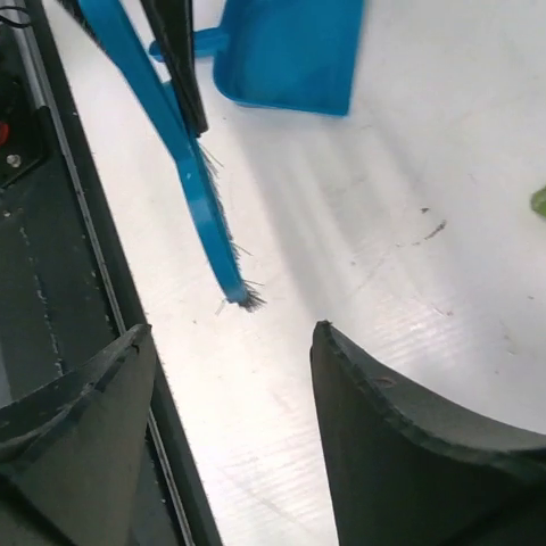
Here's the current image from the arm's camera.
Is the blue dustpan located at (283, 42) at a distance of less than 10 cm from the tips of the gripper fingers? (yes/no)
no
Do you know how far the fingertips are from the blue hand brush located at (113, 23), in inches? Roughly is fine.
5
